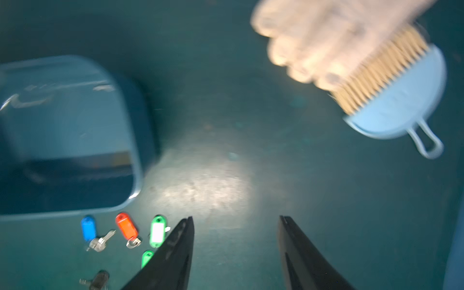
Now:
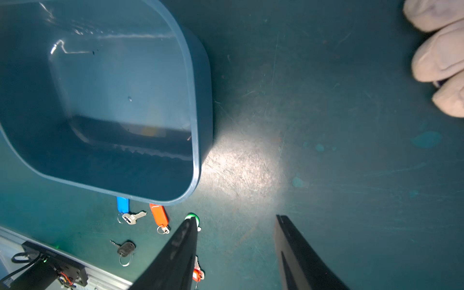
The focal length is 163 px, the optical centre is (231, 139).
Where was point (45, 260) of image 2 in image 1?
out of view
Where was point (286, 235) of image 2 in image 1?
on the gripper
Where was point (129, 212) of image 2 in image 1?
[97, 237]
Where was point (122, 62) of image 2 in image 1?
[69, 105]
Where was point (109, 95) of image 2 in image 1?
[61, 134]
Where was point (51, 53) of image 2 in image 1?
[1, 110]
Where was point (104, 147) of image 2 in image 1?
[62, 181]
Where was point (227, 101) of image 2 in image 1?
[158, 117]
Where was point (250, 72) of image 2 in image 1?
[169, 93]
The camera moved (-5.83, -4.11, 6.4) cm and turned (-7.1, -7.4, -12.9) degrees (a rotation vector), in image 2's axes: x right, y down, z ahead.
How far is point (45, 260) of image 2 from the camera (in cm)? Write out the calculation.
In image 1: out of view, so can't triangulate
Depth by eye ~ 40.2 cm
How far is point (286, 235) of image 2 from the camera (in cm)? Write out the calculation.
In image 1: it moves with the camera, so can't triangulate
Depth by eye ~ 8.0 cm
